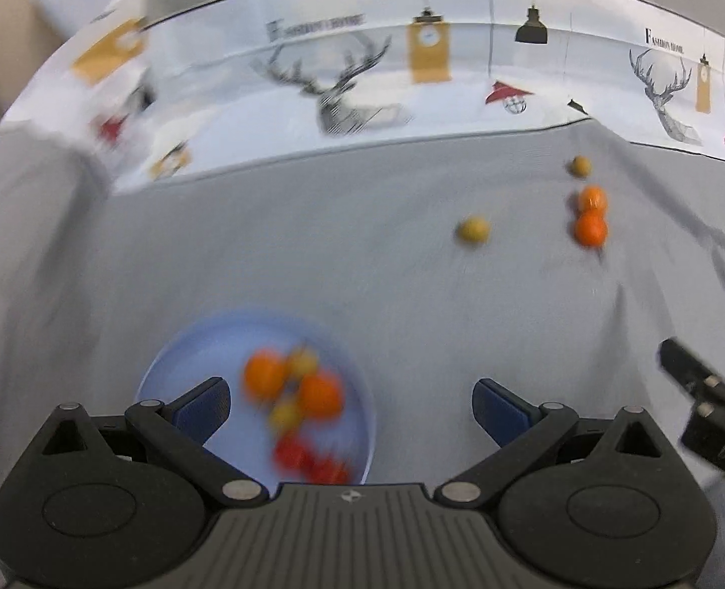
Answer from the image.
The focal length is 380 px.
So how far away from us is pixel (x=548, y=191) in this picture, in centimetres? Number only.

38.2

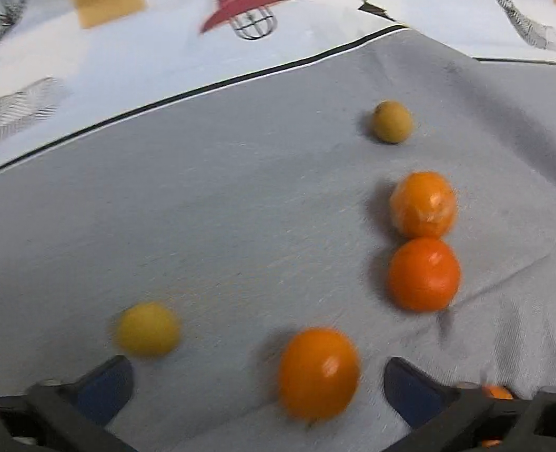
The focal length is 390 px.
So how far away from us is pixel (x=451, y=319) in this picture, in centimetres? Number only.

18.1

